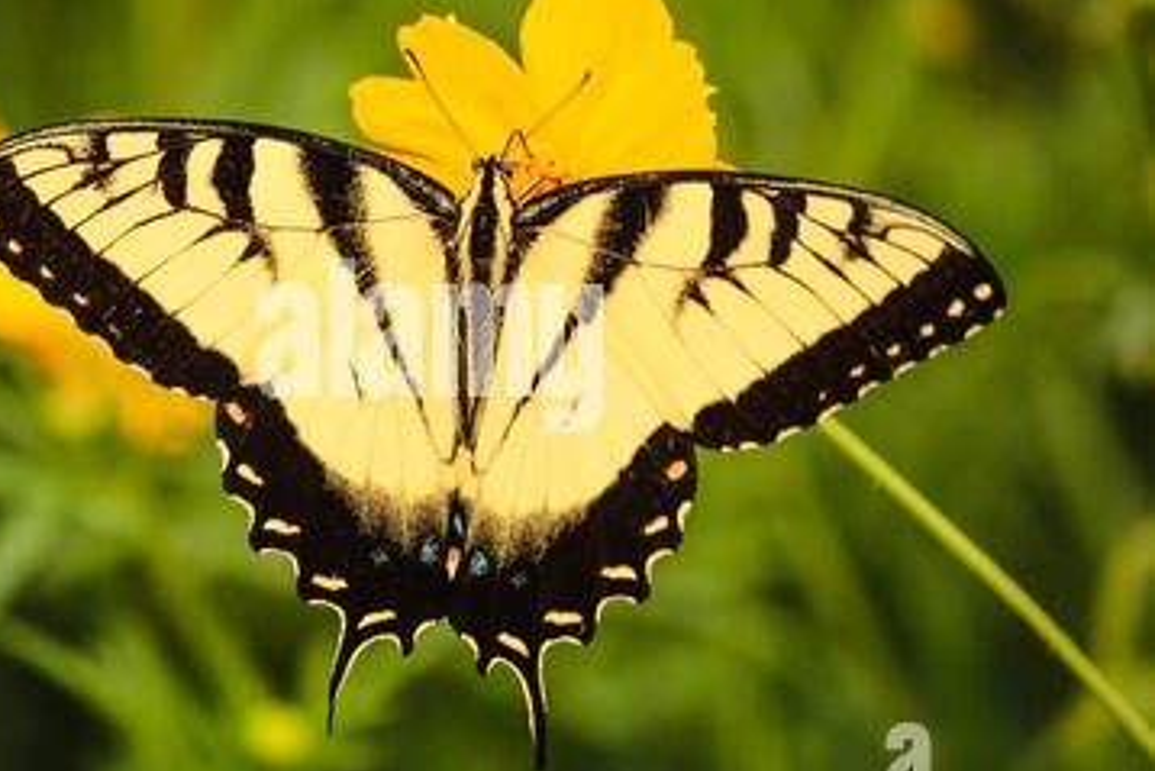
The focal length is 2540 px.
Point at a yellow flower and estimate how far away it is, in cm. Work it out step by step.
Pixel: (556, 88)
Opposite edges: (353, 108), (704, 75)
Size in the image = √((704 - 353)² + (108 - 75)²) = 353 px
True size ≈ 3.2 cm
Depth = focal length · true size / size in the image = 2540 · 3.2 / 353 = 23.0 cm
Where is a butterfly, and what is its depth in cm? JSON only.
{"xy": [466, 353], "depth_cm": 24.8}
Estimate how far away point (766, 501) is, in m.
0.33
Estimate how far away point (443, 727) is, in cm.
33.0
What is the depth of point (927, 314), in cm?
22.8
